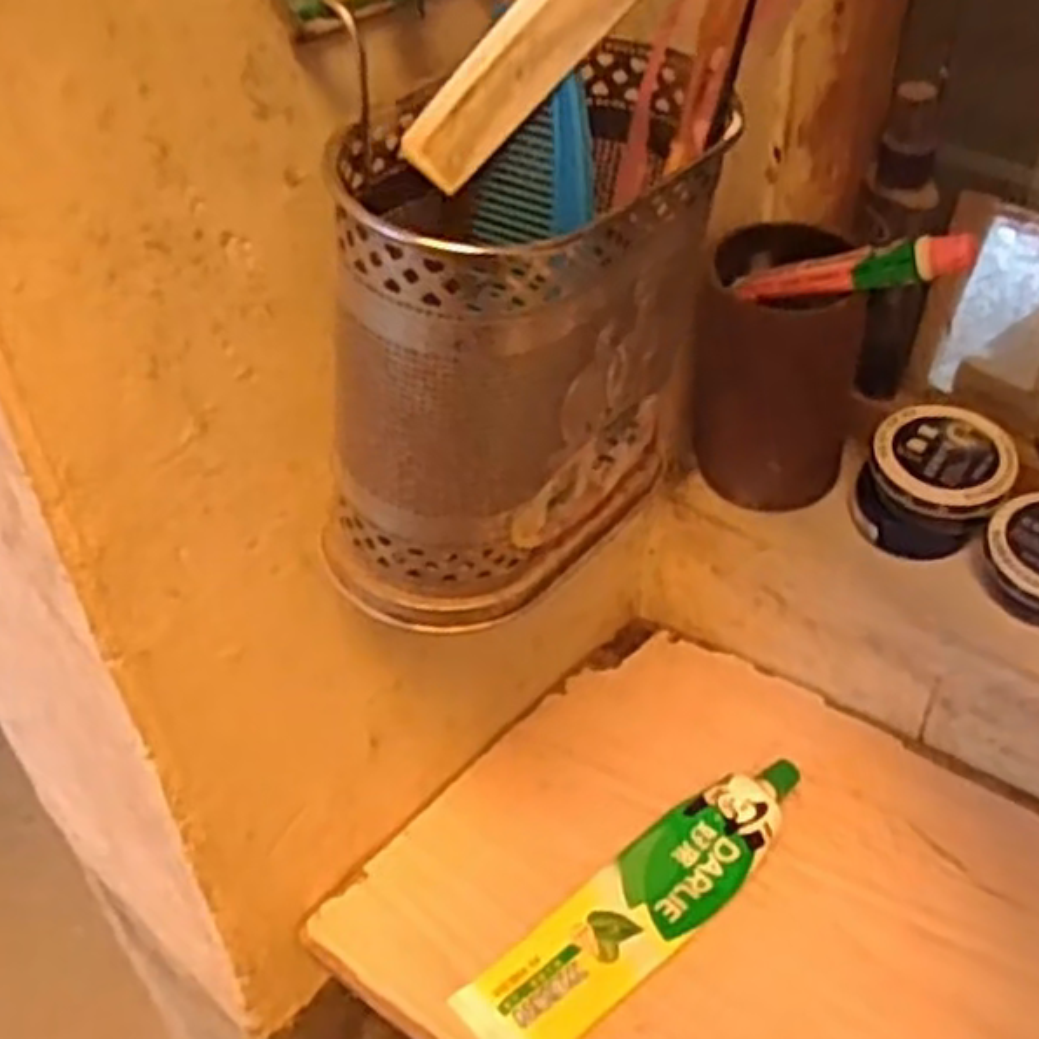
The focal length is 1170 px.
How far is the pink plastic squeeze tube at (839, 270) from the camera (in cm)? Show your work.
Edges: (735, 295), (978, 249)
True size ≈ 12.2 cm
Size in pixels = √((978 − 735)² + (295 − 249)²) = 247 px
Distance from the camera = focal length × true size / size in pixels = 1170 × 12.2 / 247 = 57.8 cm
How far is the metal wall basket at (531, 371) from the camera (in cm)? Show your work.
Edges: (428, 88), (428, 632)
True size ≈ 19.0 cm
Size in pixels = 632 − 88 = 544 px
Distance from the camera = focal length × true size / size in pixels = 1170 × 19.0 / 544 = 40.9 cm
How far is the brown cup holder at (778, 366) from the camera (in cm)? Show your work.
Edges: (793, 222), (756, 510)
True size ≈ 15.8 cm
Size in pixels = √((793 − 756)² + (510 − 222)²) = 290 px
Distance from the camera = focal length × true size / size in pixels = 1170 × 15.8 / 290 = 63.7 cm
